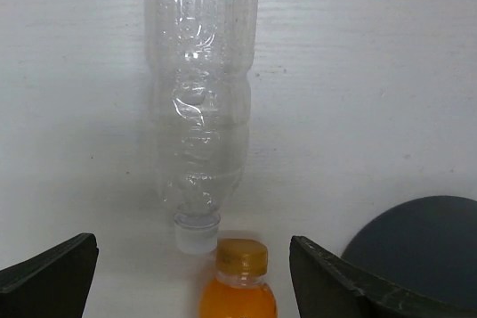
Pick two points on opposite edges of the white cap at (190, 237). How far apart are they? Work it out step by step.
Physical span ≈ 2.9 cm
Edge pixels: (175, 237), (216, 238)
Span in the image = √((216 − 175)² + (238 − 237)²) = 41 px
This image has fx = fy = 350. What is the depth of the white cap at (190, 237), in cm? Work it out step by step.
Depth = focal length × physical span / span in the image = 350 × 2.9 / 41 = 24.8 cm
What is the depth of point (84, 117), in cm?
24.6
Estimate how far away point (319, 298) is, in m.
0.11
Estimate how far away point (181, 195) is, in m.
0.27
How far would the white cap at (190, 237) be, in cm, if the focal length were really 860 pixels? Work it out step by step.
Depth = focal length × physical span / span in the image = 860 × 2.9 / 41 = 60.8 cm
